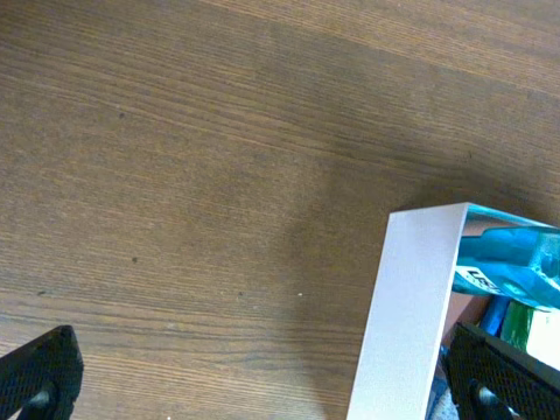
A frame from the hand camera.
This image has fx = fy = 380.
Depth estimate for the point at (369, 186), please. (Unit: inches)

Roughly 12.5 in from the viewpoint.

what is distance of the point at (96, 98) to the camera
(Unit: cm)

28.1 cm from the camera.

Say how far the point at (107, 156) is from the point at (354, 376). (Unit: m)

I'd say 0.254 m.

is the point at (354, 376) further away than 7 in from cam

Yes

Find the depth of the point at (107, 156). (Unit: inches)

It's roughly 11.0 in from the lens.

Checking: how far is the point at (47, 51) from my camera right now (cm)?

Maybe 27.7 cm.

